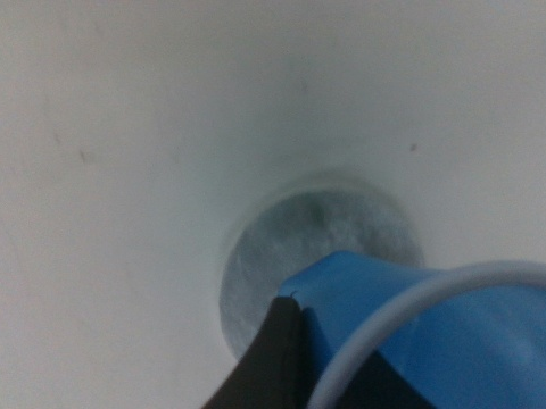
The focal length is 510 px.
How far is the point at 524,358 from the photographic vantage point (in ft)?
0.58

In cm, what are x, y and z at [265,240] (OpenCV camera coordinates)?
(-0.3, 1.4, 19.6)

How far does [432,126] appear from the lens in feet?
0.68

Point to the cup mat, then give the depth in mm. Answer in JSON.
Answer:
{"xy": [302, 245], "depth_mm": 197}

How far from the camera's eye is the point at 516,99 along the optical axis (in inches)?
8.27

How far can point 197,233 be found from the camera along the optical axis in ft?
0.64

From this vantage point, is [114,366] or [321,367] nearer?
[321,367]

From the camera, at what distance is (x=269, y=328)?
9.9 centimetres

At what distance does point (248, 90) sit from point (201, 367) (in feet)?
0.35

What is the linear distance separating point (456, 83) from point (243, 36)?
87 mm

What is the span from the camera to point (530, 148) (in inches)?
8.32

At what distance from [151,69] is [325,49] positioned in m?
0.07

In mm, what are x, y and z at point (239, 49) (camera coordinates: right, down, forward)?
(-13, -59, 196)

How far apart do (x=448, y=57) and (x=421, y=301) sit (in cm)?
9.9

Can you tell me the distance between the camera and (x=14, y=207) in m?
0.19

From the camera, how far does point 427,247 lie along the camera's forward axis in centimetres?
20.5

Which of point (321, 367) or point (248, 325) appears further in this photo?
point (248, 325)

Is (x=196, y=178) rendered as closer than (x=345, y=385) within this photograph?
No
